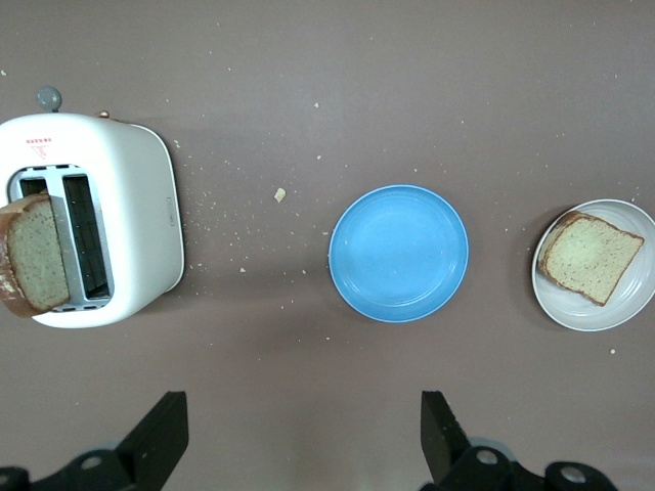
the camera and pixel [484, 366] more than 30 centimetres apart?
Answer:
Yep
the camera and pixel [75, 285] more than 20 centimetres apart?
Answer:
Yep
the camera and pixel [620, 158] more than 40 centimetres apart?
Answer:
Yep
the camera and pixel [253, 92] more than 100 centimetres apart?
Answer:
Nope
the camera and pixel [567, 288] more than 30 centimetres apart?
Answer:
Yep
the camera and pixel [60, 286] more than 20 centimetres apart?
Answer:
Yep
